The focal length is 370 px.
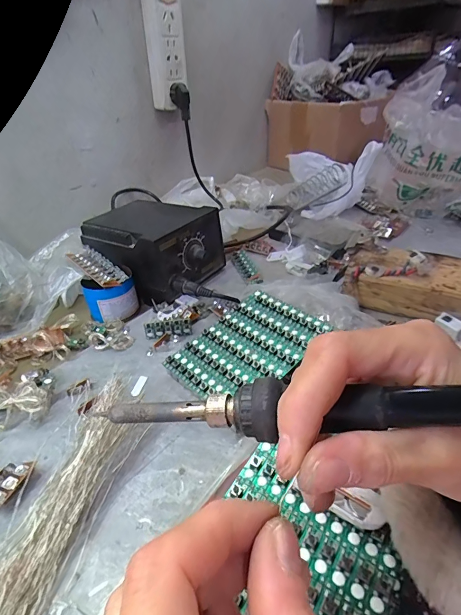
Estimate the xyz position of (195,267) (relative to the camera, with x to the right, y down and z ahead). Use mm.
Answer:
(-42, -49, 451)

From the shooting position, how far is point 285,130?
31.48 inches

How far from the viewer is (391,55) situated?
2.729ft

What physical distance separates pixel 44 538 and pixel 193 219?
0.32m

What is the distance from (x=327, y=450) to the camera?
11.2 cm

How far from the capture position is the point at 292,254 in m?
0.49

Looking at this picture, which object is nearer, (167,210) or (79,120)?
(167,210)

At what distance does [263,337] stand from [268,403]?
21.4 cm

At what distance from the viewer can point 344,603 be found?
177 millimetres

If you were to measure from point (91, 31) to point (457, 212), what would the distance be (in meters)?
0.59

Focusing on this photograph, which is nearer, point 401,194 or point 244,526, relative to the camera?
point 244,526

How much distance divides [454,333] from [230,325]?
220mm

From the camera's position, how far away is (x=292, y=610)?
89mm

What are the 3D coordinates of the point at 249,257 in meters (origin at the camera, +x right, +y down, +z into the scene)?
(0.026, -0.068, 0.508)

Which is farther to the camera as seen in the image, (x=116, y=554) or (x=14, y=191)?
(x=14, y=191)

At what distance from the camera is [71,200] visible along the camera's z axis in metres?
0.56

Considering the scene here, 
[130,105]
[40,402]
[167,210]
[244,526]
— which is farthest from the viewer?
[130,105]

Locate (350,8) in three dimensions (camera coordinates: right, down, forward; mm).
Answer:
(275, -684, 851)

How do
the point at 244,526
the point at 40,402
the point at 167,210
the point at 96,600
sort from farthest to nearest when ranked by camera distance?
the point at 167,210 → the point at 40,402 → the point at 96,600 → the point at 244,526

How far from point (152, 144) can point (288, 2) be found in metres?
0.40

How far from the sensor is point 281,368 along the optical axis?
31.4 centimetres

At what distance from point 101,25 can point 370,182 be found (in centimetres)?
46.5

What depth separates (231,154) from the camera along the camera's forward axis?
0.80 metres
